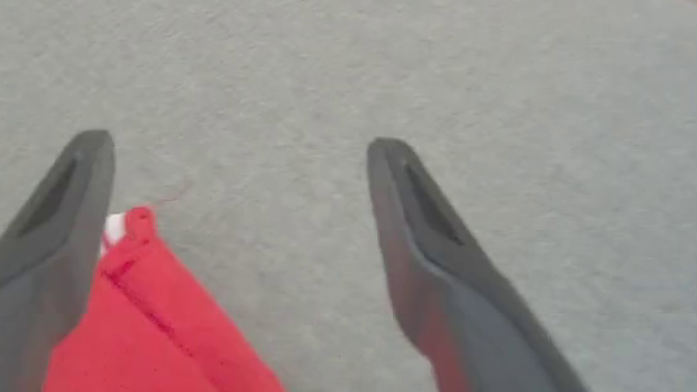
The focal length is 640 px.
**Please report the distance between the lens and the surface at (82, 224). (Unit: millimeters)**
88

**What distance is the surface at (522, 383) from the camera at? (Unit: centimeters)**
7.3

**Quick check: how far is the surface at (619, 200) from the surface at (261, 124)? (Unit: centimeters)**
14.4

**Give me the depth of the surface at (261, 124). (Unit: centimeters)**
28.1

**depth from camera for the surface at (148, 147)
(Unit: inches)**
10.7

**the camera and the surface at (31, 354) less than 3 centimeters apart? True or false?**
false

